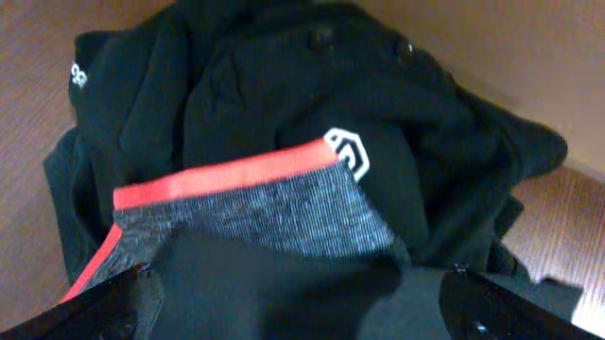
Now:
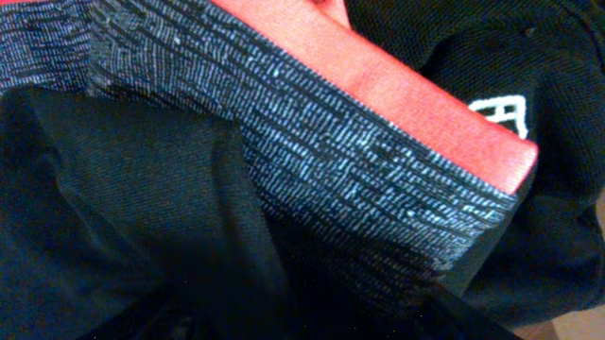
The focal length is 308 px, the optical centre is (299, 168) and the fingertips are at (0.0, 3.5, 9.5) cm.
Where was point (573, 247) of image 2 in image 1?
[479, 149]
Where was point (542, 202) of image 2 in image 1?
[428, 143]
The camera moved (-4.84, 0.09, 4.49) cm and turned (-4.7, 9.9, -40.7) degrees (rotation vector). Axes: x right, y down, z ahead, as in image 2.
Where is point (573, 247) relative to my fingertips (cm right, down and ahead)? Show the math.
Same point in image 1: (479, 149)
Lens distortion: small
Without the rotation = (479, 149) rotated by (4.7, -9.9, 40.7) degrees = (397, 223)
Disparity in x = 397 - 573 = -176 px
Pixels from centre = 397 - 299 = 98 px
Depth = (focal length × move right - pixels from centre × move ahead) / disparity = (308 × (-4.84) - 98 × 4.49) / (-176) = (-1490.72 - 440.02) / (-176) = -1930.74 / (-176) = 11.0 cm
Right of the camera = (x - centre x) × depth / focal length = (573 - 299) × 11.0 / 308 = 9.8 cm
Down from the camera = (y - centre y) × depth / focal length = (247 - 168) × 11.0 / 308 = 2.8 cm
From the fingertips = (right, down, depth) - fingertips = (9.8, 2.8, 11.0) - (0.0, 3.5, 9.5) = (9.8, -0.7, 1.5) cm
Would closing now pinch that exact spot? no
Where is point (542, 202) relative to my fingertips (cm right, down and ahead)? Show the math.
Same point in image 1: (428, 143)
Lens distortion: small
Without the rotation = (428, 143) rotated by (4.7, -9.9, 40.7) degrees = (367, 189)
Disparity in x = 367 - 542 = -175 px
Pixels from centre = 367 - 299 = 68 px
Depth = (focal length × move right - pixels from centre × move ahead) / disparity = (308 × (-4.84) - 68 × 4.49) / (-175) = (-1490.72 - 305.32) / (-175) = -1796.04 / (-175) = 10.3 cm
Right of the camera = (x - centre x) × depth / focal length = (542 - 299) × 10.3 / 308 = 8.1 cm
Down from the camera = (y - centre y) × depth / focal length = (202 - 168) × 10.3 / 308 = 1.1 cm
From the fingertips = (right, down, depth) - fingertips = (8.1, 1.1, 10.3) - (0.0, 3.5, 9.5) = (8.1, -2.4, 0.8) cm
Would closing now pinch that exact spot? no
